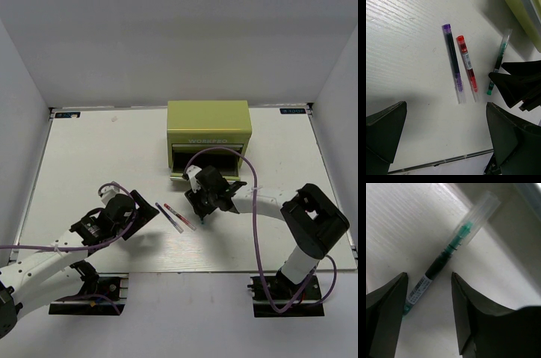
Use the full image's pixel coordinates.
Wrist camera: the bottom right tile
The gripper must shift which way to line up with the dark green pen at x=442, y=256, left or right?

right

